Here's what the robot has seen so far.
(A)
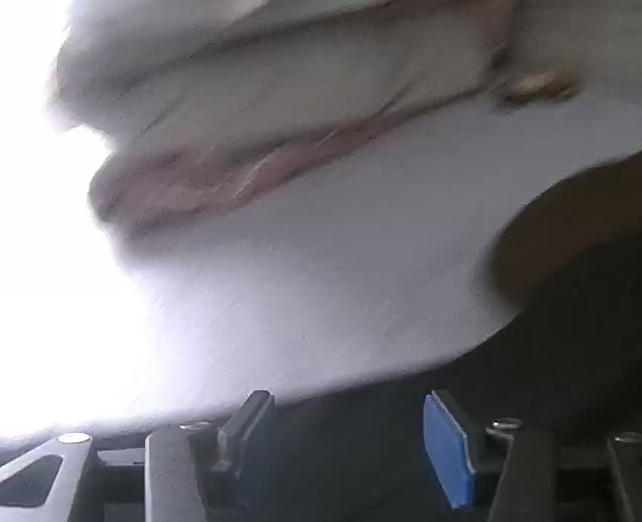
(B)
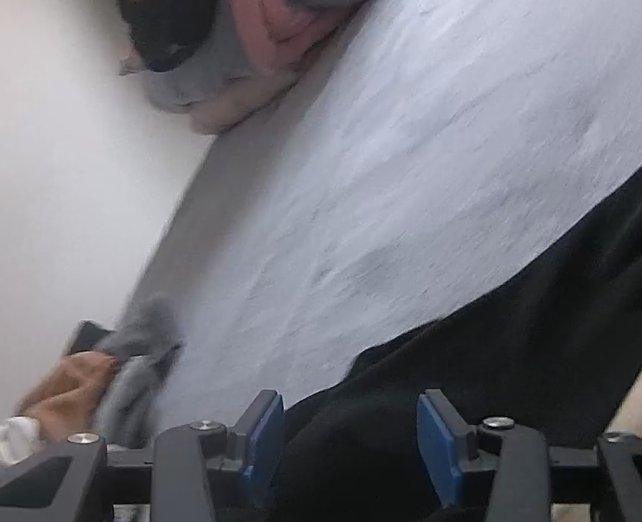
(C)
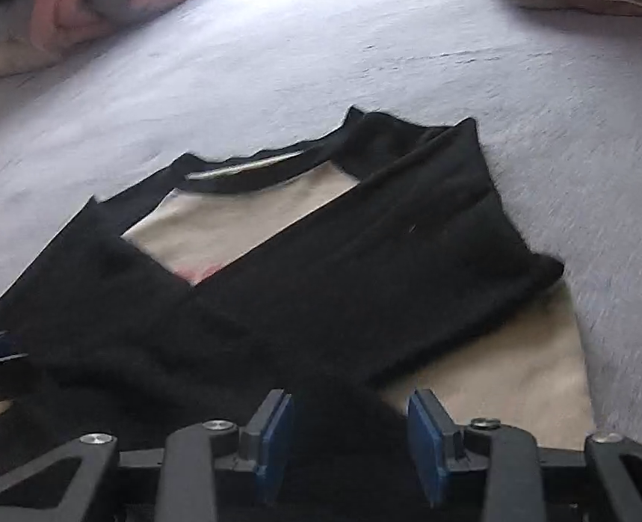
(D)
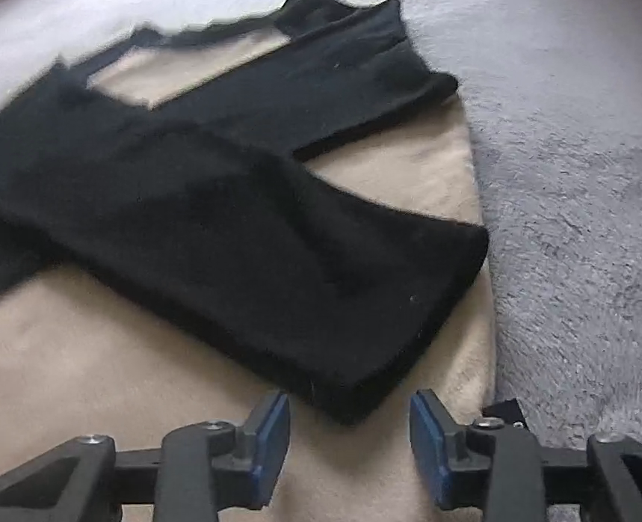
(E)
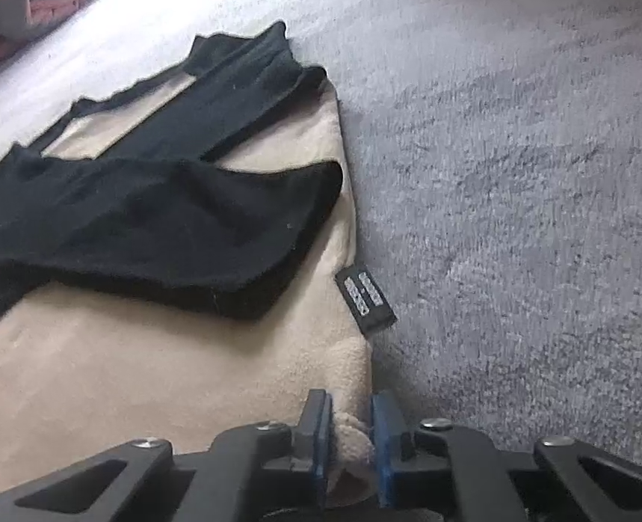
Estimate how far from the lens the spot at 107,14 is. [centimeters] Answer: 100.3
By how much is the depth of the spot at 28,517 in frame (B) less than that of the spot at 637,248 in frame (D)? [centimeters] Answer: 13.3
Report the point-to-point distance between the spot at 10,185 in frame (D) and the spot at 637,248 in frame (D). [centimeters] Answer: 33.5
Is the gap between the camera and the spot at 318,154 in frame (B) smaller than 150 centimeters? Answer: Yes
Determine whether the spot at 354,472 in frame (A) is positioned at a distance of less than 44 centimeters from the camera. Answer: Yes
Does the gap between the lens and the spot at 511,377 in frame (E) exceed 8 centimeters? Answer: Yes
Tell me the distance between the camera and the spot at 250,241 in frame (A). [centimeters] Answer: 45.2
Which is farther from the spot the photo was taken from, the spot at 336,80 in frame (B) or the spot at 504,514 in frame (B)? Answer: spot at 336,80 in frame (B)
